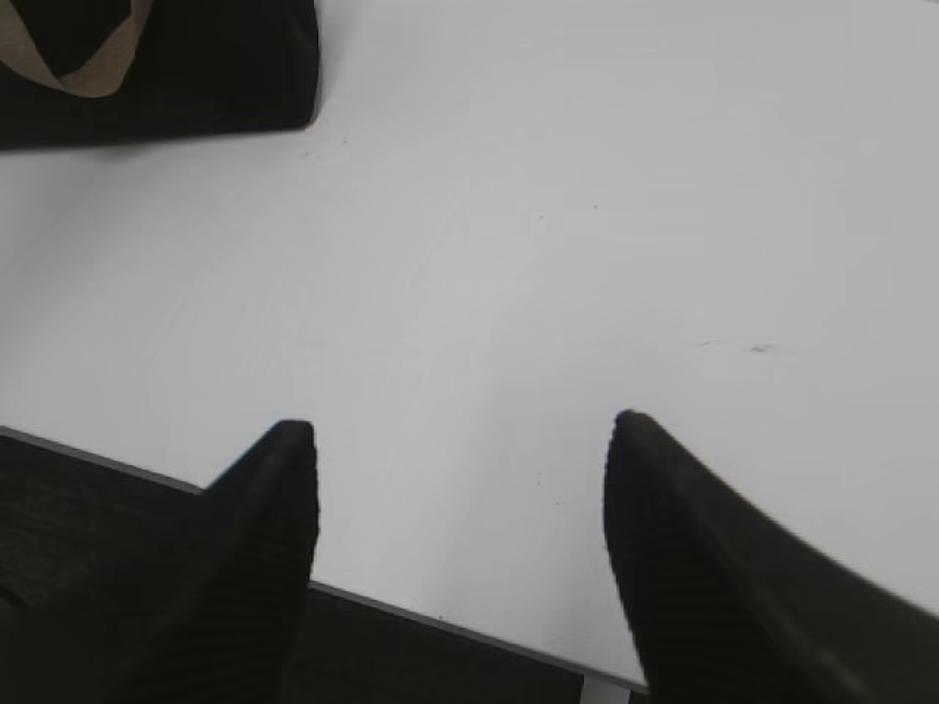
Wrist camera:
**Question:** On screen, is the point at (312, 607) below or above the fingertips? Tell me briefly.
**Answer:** In the image, the point at (312, 607) is below the fingertips.

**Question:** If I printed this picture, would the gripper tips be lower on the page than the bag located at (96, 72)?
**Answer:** Yes.

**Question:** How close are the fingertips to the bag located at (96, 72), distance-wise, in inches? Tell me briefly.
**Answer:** The bag located at (96, 72) is 15.2 in away.

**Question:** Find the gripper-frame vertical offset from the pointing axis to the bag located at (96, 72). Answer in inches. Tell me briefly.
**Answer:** Move 1.4 in up.

